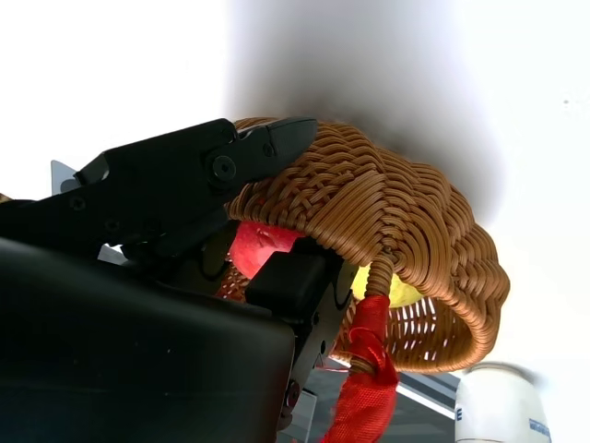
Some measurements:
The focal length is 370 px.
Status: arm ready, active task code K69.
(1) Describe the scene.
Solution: A black robotic gripper reaches into a brown wicker basket on a white surface, with its jaws on either side of the basket's side. Red and yellow items are visible inside the basket, and red material is wrapped around its handle. A white cylindrical container stands nearby at the lower right.
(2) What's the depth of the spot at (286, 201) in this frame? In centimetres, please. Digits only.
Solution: 13.5
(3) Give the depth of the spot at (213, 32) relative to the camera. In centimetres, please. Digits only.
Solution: 19.6
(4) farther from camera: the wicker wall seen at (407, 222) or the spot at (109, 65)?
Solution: spot at (109, 65)
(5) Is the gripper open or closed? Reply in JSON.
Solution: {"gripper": "open"}
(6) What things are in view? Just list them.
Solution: Black gripper, wicker basket, red item, yellow item, red wrapping, white container
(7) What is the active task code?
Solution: The active task code is K69.
